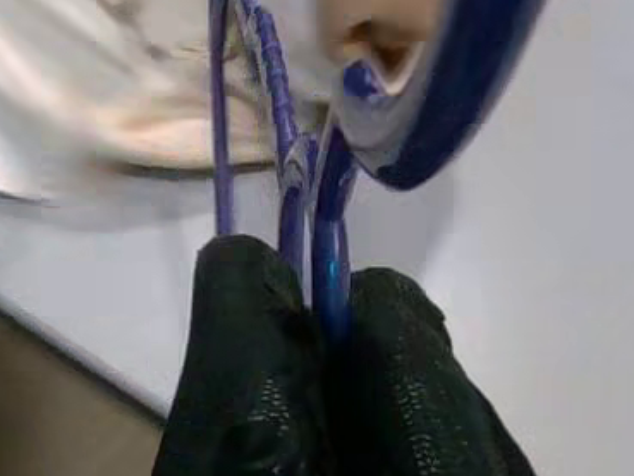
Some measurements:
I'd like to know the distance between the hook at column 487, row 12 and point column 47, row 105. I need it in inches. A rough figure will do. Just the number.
9

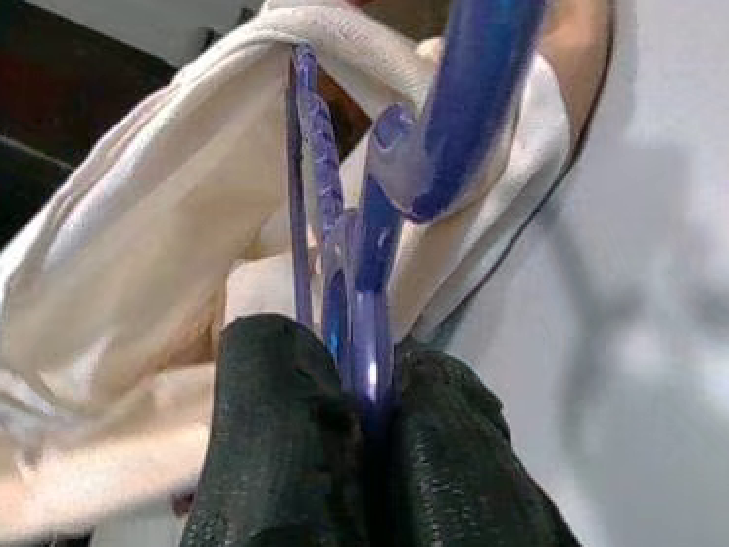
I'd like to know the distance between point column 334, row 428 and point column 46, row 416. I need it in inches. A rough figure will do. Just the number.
8

